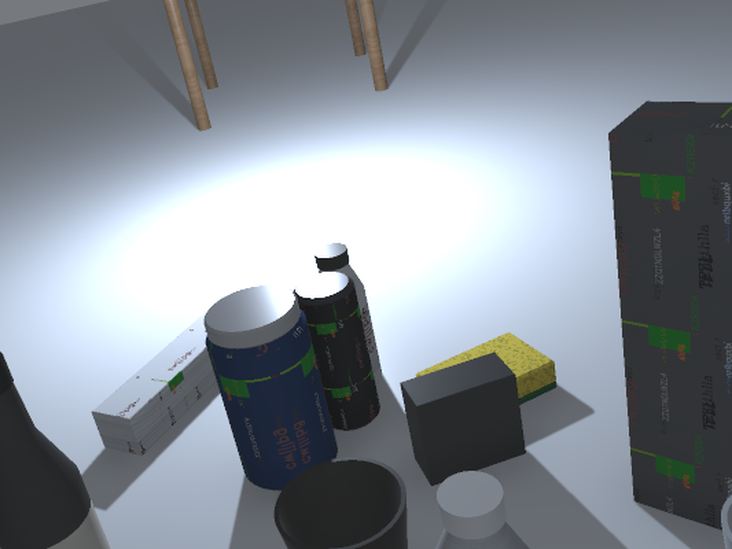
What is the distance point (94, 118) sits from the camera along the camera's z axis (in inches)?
79.96

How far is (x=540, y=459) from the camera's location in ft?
2.206

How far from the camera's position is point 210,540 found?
25.72 inches

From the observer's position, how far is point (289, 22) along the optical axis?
274.8 cm

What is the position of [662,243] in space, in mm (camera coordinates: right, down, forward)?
(173, -19, 506)

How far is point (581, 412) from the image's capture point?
714 millimetres

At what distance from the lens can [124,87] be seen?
2.313 metres

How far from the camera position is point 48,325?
103.9cm

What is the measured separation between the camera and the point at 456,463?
26.10 inches

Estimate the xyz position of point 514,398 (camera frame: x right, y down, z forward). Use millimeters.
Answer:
(112, 94, 655)

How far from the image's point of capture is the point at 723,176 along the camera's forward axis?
0.466 m

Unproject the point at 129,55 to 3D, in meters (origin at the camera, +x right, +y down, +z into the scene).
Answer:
(-0.798, -0.740, 2.782)
